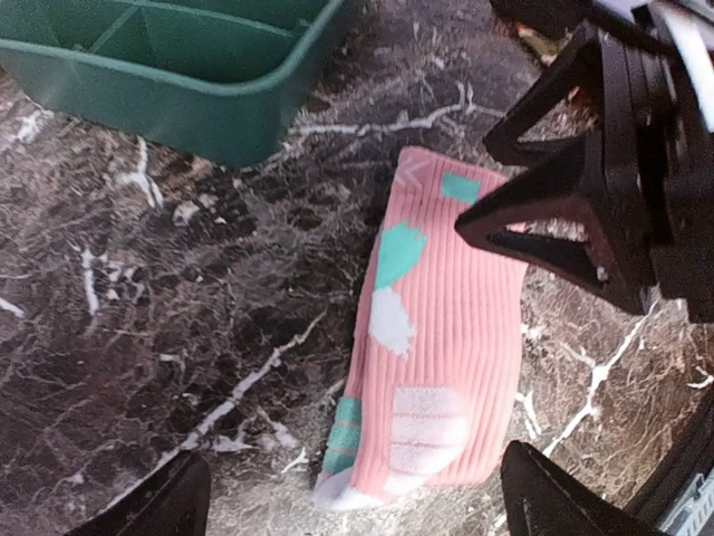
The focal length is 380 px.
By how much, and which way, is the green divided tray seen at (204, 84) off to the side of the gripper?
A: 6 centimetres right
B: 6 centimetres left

B

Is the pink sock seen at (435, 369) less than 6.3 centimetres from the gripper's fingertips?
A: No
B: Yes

A

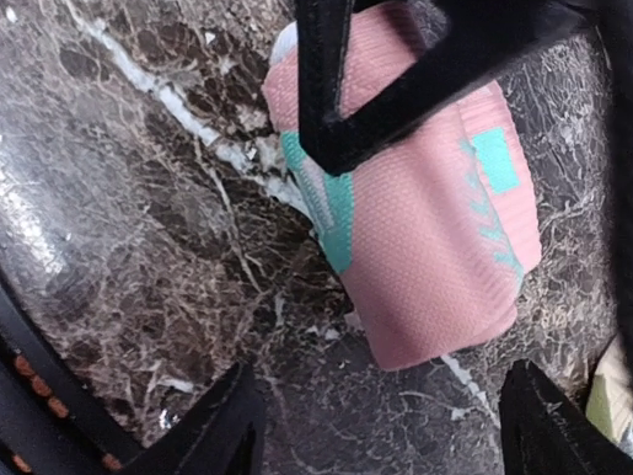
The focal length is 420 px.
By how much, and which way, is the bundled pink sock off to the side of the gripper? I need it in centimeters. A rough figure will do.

1 centimetre right

